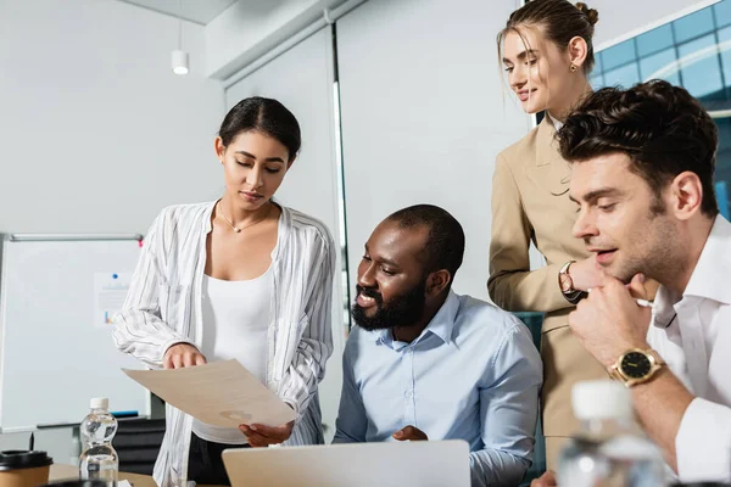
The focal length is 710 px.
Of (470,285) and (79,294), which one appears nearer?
(470,285)

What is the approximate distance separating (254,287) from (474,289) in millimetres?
1477

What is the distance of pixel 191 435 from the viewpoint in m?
1.70

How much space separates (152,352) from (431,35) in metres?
2.29

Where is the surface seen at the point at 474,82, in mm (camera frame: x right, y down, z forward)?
(482, -714, 3133)

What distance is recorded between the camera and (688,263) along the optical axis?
1.17 m

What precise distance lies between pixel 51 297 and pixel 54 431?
0.75 metres

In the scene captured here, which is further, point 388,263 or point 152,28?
point 152,28

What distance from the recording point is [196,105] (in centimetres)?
480

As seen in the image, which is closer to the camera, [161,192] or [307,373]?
[307,373]

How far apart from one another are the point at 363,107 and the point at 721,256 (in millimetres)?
2841

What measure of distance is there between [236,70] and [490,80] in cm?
230

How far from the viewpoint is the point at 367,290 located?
1830 millimetres

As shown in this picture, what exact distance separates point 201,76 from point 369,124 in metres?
1.70

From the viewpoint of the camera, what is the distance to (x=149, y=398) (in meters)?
4.09

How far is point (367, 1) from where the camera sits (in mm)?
3812

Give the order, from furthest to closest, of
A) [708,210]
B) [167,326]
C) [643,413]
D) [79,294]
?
1. [79,294]
2. [167,326]
3. [708,210]
4. [643,413]

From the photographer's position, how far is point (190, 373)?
4.18 feet

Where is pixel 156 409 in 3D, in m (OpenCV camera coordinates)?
(-1.21, 0.96, 4.10)

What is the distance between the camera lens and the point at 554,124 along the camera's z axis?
1700 mm

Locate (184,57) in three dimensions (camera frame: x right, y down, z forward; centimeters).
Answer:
(-107, -110, 418)

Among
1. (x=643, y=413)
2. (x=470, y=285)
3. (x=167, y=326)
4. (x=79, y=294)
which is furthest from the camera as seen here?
(x=79, y=294)

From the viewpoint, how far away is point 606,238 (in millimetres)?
1228
